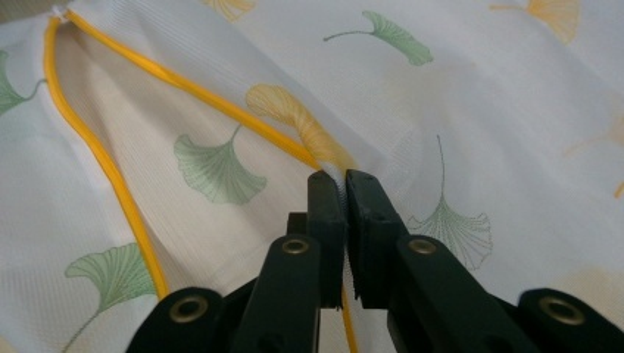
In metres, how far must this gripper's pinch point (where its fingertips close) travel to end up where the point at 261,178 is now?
0.07

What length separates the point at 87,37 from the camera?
0.646 ft

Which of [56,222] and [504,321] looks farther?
[56,222]

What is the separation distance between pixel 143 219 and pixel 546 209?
220 mm

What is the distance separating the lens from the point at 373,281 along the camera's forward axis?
80 millimetres

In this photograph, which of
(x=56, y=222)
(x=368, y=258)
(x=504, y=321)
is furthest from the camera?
(x=56, y=222)

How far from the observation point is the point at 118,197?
168mm

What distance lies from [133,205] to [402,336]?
15.1cm

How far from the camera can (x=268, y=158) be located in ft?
0.58

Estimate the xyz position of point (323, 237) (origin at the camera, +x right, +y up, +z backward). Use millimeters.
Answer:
(3, -16, -81)

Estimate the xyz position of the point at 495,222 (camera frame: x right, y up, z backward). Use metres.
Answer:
(0.103, -0.026, -0.178)

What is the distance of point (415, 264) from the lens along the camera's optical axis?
67 millimetres

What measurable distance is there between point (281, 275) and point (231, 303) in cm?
1.2

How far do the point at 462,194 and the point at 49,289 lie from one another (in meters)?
0.21

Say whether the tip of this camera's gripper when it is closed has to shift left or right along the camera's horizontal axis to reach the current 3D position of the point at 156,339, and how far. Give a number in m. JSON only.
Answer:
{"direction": "left", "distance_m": 0.034}

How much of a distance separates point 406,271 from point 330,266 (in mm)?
21

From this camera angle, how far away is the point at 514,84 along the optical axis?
0.668 ft

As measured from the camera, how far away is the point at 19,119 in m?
0.18

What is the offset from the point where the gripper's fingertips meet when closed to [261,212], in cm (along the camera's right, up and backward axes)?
(-3.5, -1.3, -5.6)

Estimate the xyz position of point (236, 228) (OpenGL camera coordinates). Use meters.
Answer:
(-0.039, -0.027, -0.165)

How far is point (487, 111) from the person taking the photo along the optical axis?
0.653 feet

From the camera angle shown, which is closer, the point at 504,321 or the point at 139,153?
the point at 504,321

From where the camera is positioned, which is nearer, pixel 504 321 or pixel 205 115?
pixel 504 321

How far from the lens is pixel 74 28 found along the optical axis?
197 millimetres

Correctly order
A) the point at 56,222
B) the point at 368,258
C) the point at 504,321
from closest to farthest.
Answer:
1. the point at 504,321
2. the point at 368,258
3. the point at 56,222

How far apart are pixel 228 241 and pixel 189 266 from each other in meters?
0.02

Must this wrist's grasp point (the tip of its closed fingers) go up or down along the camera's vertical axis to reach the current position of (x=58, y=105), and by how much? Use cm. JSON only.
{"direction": "up", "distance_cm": 4.6}
